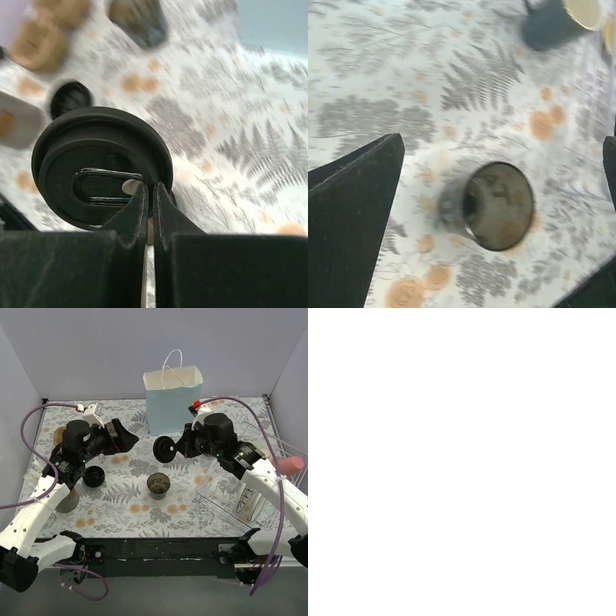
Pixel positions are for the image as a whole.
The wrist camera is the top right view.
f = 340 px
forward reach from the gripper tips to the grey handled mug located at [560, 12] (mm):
313
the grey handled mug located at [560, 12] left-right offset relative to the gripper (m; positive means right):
+0.075
